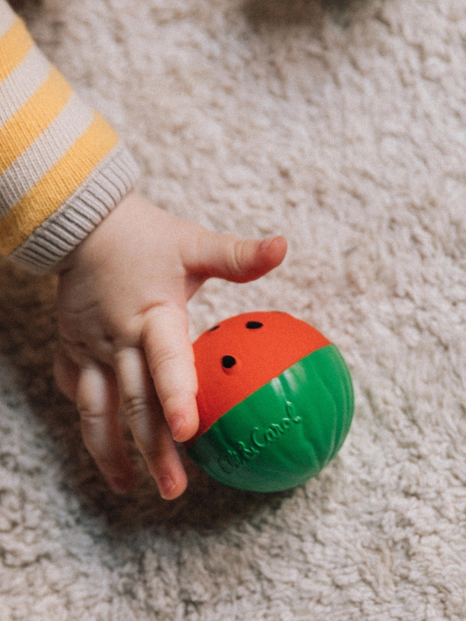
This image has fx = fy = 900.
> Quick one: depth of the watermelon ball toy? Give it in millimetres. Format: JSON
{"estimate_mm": 296}
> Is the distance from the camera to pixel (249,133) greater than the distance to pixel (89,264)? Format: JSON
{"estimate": true}
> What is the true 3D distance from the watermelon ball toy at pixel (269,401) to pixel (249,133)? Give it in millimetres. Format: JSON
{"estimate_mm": 134}
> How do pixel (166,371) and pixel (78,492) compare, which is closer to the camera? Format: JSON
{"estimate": "pixel (166,371)"}
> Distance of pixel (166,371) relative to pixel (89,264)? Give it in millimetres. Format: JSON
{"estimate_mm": 54}
